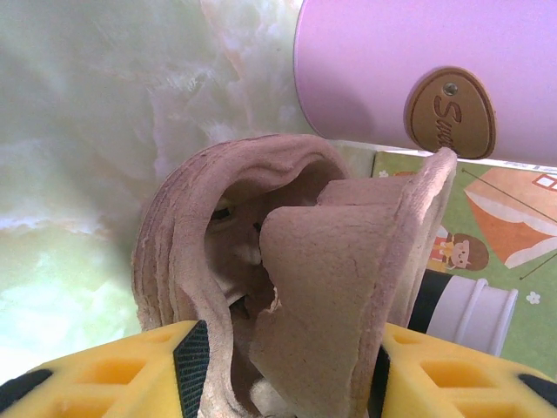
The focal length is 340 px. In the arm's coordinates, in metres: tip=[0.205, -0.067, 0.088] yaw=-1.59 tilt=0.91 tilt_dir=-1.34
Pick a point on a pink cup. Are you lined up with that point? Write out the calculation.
Pink cup: at (418, 61)
Spot straight below the gripper: (282, 315)
Error right in the picture ≈ 0.103 m
Error up in the picture ≈ 0.074 m
Picture right, in the arm's axes = (cos(yaw), sin(yaw)) = (cos(-1.59), sin(-1.59)) = (-0.019, -1.000)
Picture up, in the arm's axes = (-sin(yaw), cos(yaw)) = (1.000, -0.019)
Move = error right × picture right + error up × picture up = 0.103 × (-0.019, -1.000) + 0.074 × (1.000, -0.019) = (0.072, -0.104) m
Goal = tip + move = (0.205, -0.067) + (0.072, -0.104) = (0.277, -0.171) m
Length of the move = √(0.072² + (-0.104)²) = 0.126 m
Lined up (within 0.02 m)? 0.126 ≥ 0.02, so no
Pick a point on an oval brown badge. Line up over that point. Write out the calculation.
Oval brown badge: at (450, 114)
Spot straight below the gripper: (282, 315)
Error right in the picture ≈ 0.109 m
Error up in the picture ≈ 0.051 m
Picture right, in the arm's axes = (cos(yaw), sin(yaw)) = (cos(-1.59), sin(-1.59)) = (-0.019, -1.000)
Picture up, in the arm's axes = (-sin(yaw), cos(yaw)) = (1.000, -0.019)
Move = error right × picture right + error up × picture up = 0.109 × (-0.019, -1.000) + 0.051 × (1.000, -0.019) = (0.049, -0.110) m
Goal = tip + move = (0.205, -0.067) + (0.049, -0.110) = (0.254, -0.177) m
Length of the move = √(0.049² + (-0.110)²) = 0.120 m
Lined up before the move (within 0.02 m)? 0.120 ≥ 0.02, so no
